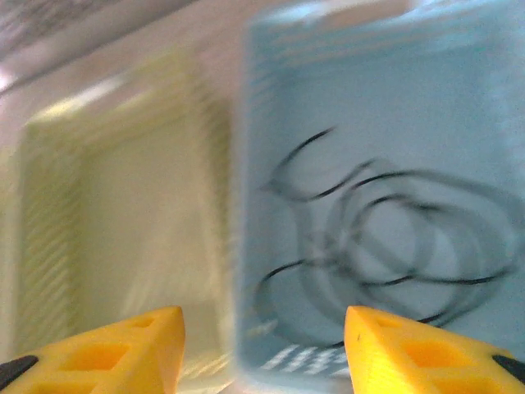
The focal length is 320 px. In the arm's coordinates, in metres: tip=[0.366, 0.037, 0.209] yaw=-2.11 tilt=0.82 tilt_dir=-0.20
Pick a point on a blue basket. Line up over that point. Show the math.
Blue basket: pixel (418, 89)
Going straight down, the gripper lands at: (342, 310)
Offset right in the image ≈ 0.085 m
Offset up in the image ≈ 0.192 m
Image right, in the arm's axes = (cos(yaw), sin(yaw)) = (cos(-2.11), sin(-2.11)) = (-0.513, -0.858)
Image up, in the arm's axes = (-sin(yaw), cos(yaw)) = (0.858, -0.513)
Move = offset right · image right + offset up · image up = 0.085 · (-0.513, -0.858) + 0.192 · (0.858, -0.513) = (0.121, -0.171) m
New position = tip + move = (0.366, 0.037) + (0.121, -0.171) = (0.487, -0.134) m
Length of the move = √(0.121² + (-0.171)²) = 0.209 m
Lined up before moving (within 0.02 m)? 0.209 ≥ 0.02, so no
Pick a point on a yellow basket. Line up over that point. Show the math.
Yellow basket: pixel (116, 189)
Going straight down, the gripper lands at: (342, 310)
Offset right in the image ≈ -0.252 m
Offset up in the image ≈ 0.136 m
Image right, in the arm's axes = (cos(yaw), sin(yaw)) = (cos(-2.11), sin(-2.11)) = (-0.513, -0.858)
Image up, in the arm's axes = (-sin(yaw), cos(yaw)) = (0.858, -0.513)
Move = offset right · image right + offset up · image up = -0.252 · (-0.513, -0.858) + 0.136 · (0.858, -0.513) = (0.246, 0.146) m
New position = tip + move = (0.366, 0.037) + (0.246, 0.146) = (0.612, 0.183) m
Length of the move = √(0.246² + 0.146²) = 0.286 m
Lined up before moving (within 0.02 m)? 0.286 ≥ 0.02, so no
